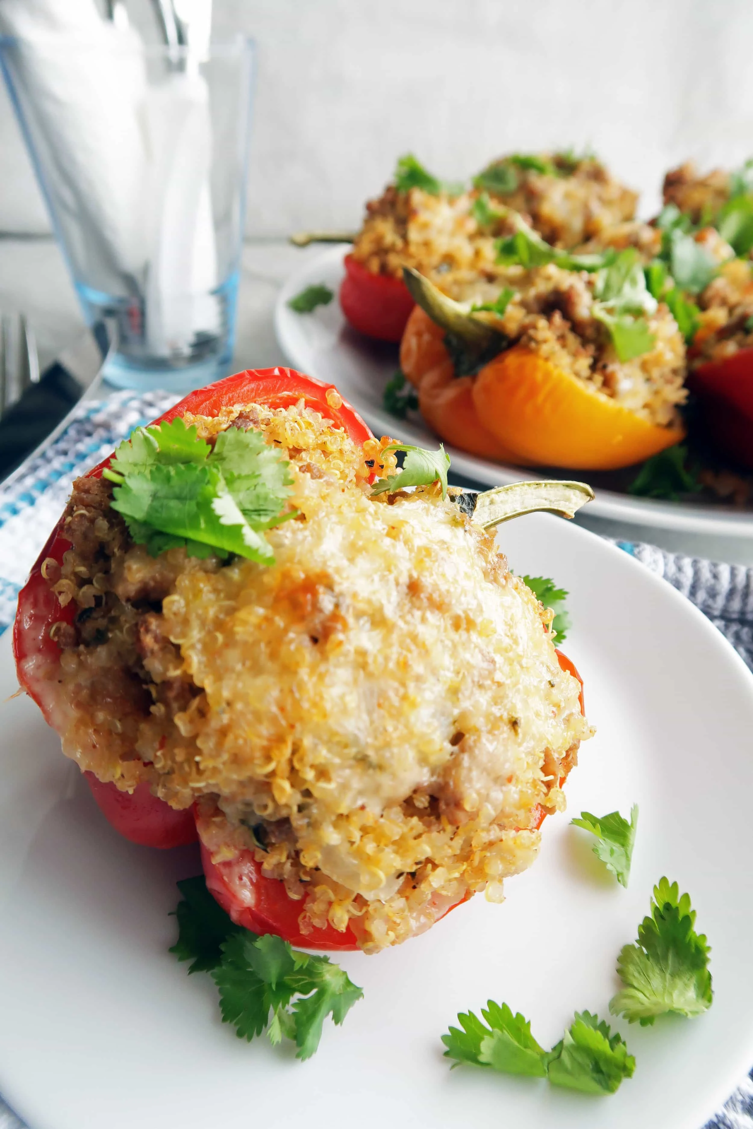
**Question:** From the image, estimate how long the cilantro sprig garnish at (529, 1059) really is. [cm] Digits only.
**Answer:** 3.3

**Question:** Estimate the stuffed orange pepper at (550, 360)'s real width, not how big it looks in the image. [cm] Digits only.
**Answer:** 8.6

